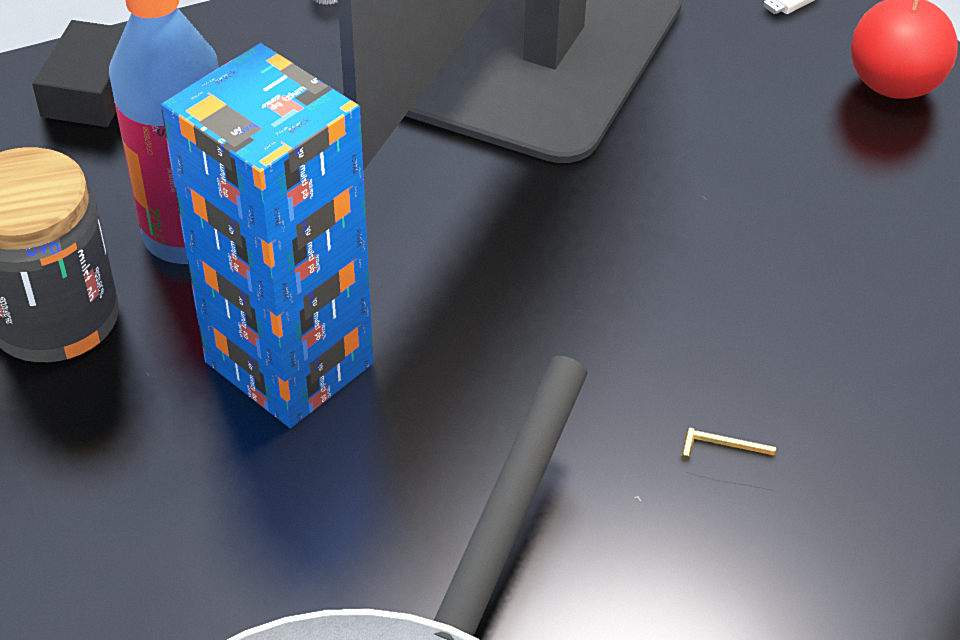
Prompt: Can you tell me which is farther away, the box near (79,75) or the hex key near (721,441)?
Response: the box

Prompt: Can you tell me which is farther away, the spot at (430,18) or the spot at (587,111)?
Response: the spot at (587,111)

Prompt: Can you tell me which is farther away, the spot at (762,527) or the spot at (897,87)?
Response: the spot at (897,87)

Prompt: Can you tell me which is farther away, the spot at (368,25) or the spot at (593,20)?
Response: the spot at (593,20)

